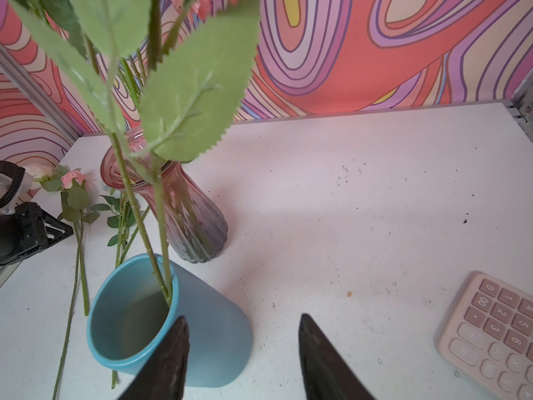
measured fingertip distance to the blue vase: 147 mm
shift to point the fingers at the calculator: Right by 299 mm / down by 154 mm
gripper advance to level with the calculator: 102 mm
